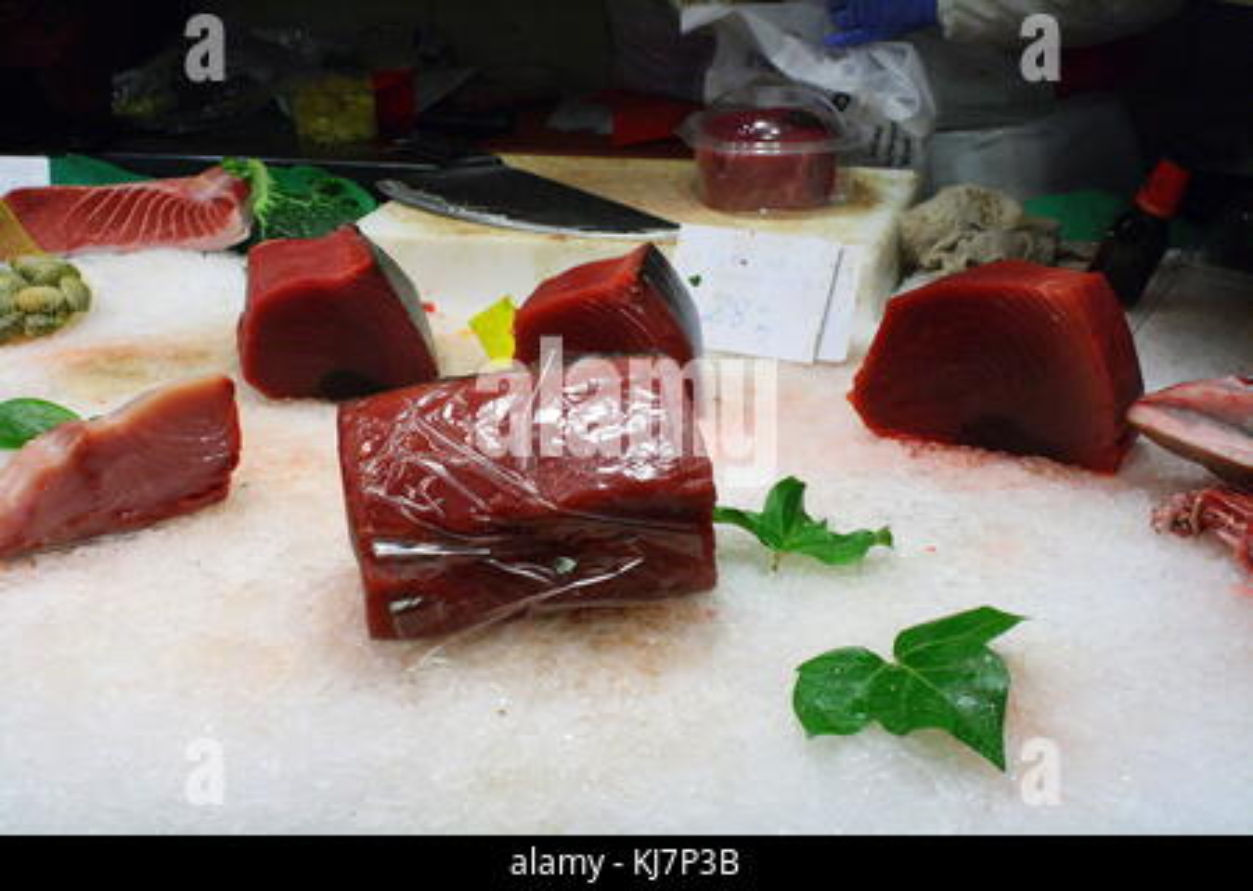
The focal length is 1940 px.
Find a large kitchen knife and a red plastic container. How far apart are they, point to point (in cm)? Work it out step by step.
Large kitchen knife: at (519, 201), depth ≈ 144.4 cm
Red plastic container: at (767, 151), depth ≈ 144.1 cm
Offset in the image plane ≈ 18.8 cm
Depth offset = 144.4 - 144.1 = 0.3 cm
Distance = sqrt(offset in the image plane^2 + depth offset^2) = sqrt(18.8^2 + 0.3^2) = 18.8 cm
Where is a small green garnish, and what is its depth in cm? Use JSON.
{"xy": [914, 683], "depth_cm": 95.7}
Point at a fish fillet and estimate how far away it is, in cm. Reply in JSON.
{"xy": [527, 494], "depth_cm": 98.5}
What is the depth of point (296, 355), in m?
1.230
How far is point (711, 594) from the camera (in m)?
1.044
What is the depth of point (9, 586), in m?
1.060
